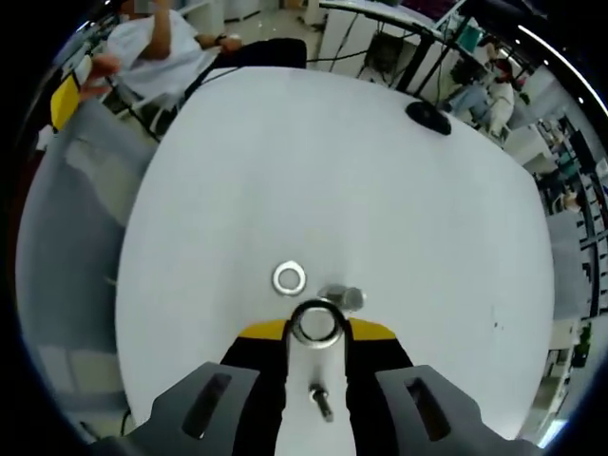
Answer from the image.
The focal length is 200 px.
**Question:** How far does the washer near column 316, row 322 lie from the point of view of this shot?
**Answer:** 7.5 in

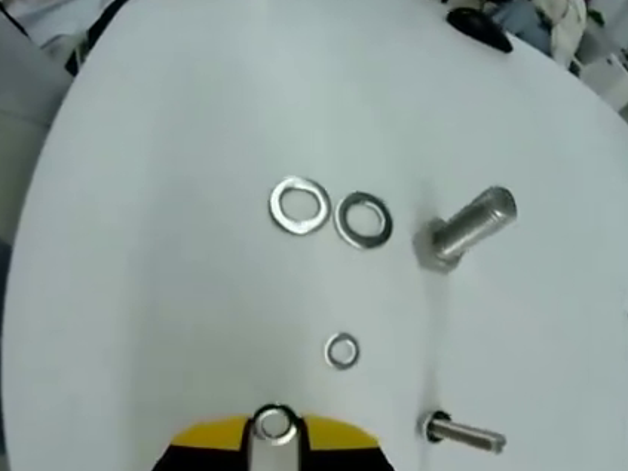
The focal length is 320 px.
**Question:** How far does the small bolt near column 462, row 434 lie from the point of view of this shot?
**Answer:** 4.7 in

